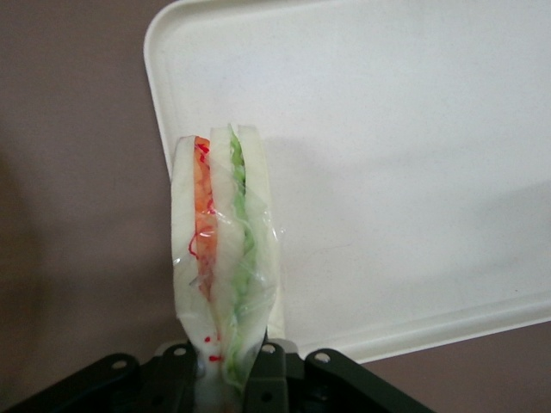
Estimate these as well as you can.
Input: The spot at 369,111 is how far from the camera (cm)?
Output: 23.8 cm
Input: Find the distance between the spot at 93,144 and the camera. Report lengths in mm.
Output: 230 mm
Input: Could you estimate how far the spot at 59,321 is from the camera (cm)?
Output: 24.0 cm
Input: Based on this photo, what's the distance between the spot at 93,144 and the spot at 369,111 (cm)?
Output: 19.5 cm
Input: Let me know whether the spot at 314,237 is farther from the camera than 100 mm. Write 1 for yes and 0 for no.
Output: 1
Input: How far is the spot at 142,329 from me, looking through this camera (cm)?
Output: 24.5 cm
